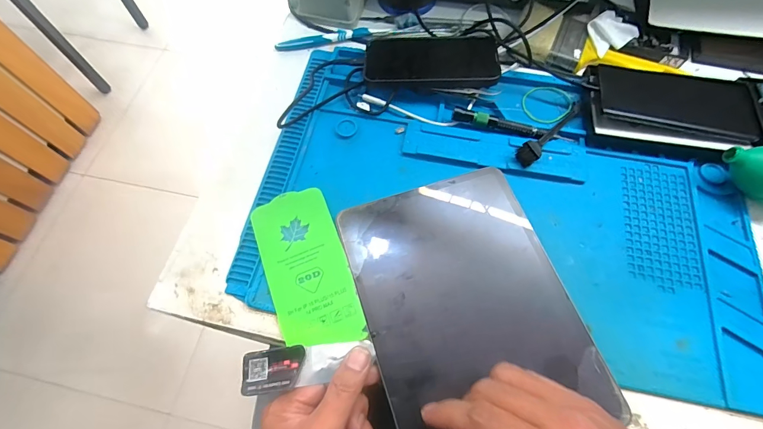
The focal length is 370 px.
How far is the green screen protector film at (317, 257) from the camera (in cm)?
34.2
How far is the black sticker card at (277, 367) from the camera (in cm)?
30.5
